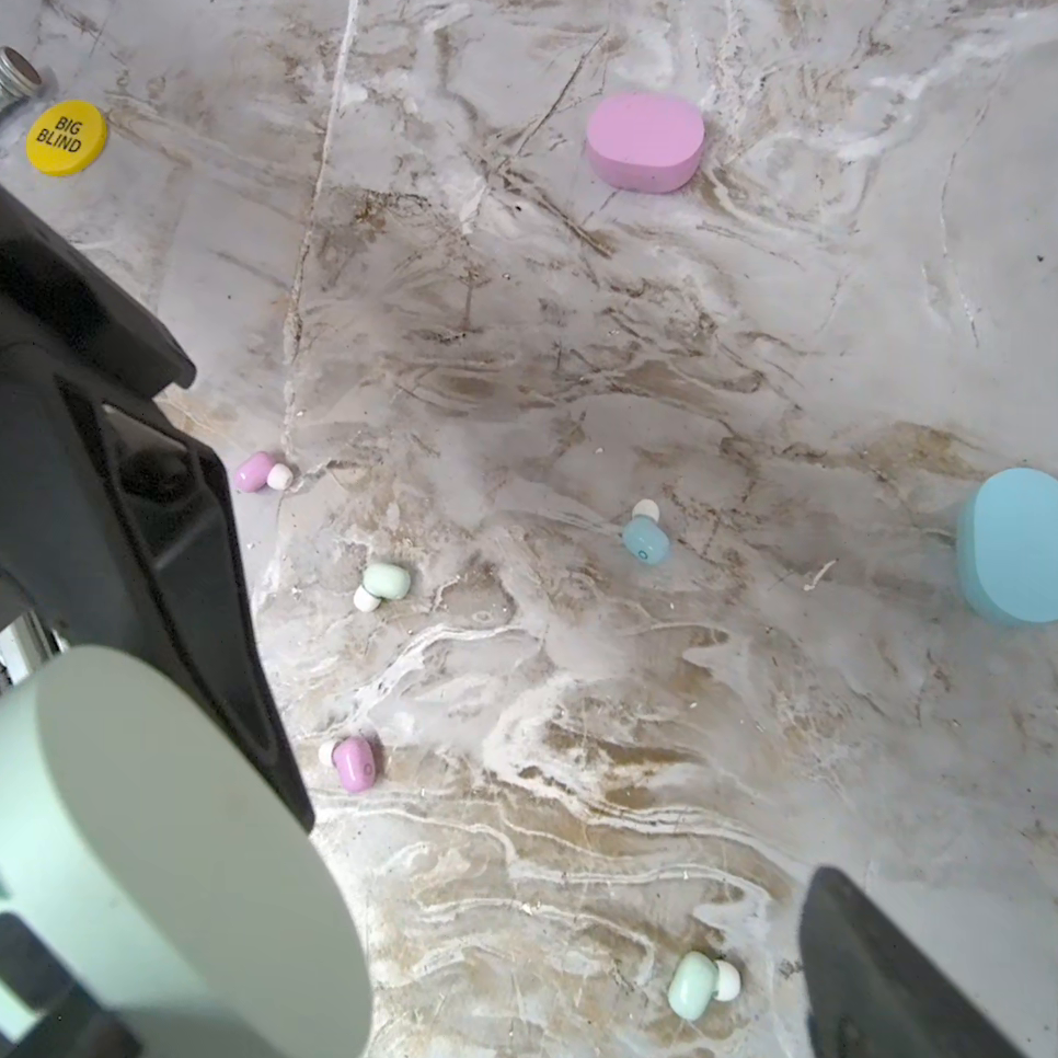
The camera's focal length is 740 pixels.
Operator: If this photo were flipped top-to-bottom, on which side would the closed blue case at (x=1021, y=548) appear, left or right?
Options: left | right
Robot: right
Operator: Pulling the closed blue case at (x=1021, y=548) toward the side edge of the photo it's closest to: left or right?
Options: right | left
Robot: right
